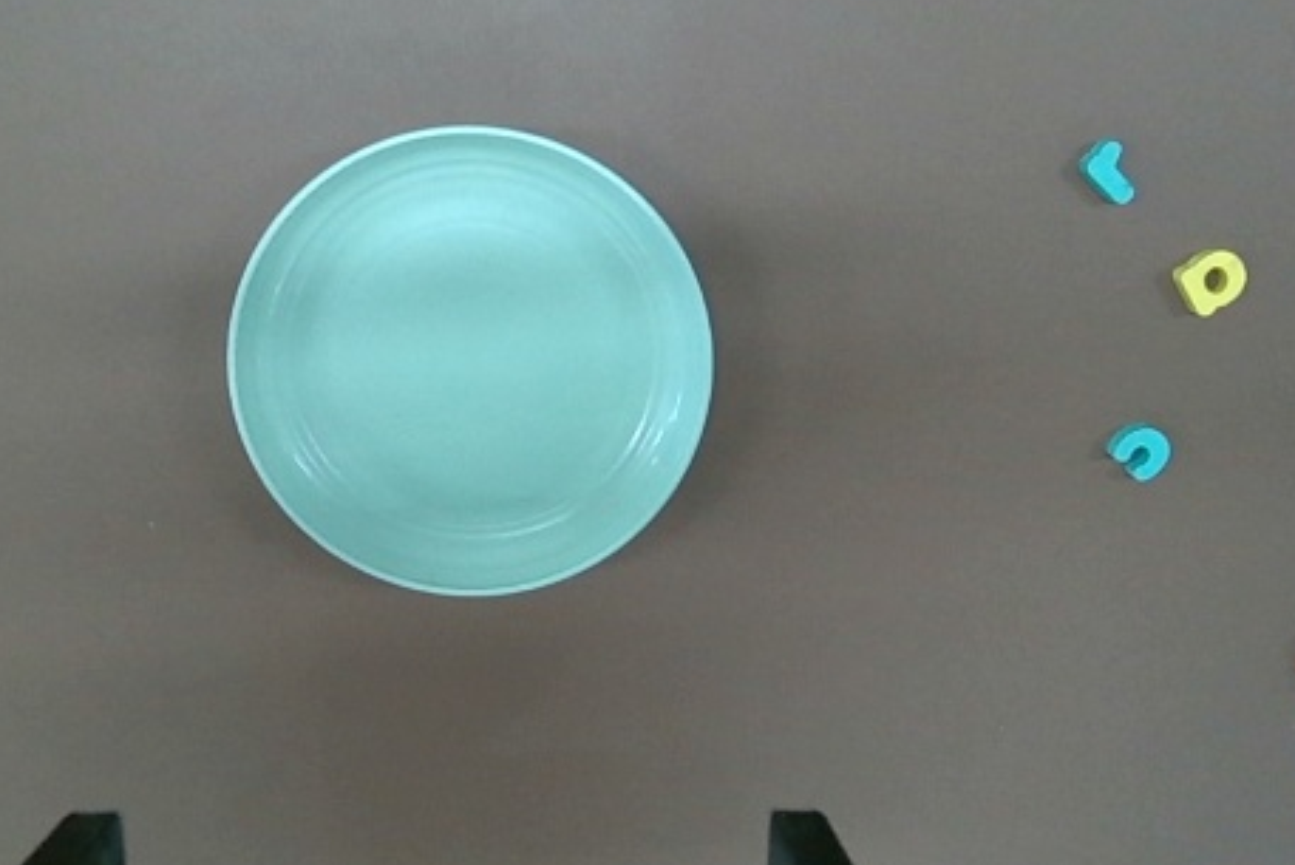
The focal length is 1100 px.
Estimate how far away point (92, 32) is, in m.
0.427
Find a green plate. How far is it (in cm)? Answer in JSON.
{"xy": [468, 350], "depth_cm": 46.3}
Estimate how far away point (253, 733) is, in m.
0.520
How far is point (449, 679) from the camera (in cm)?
51.5
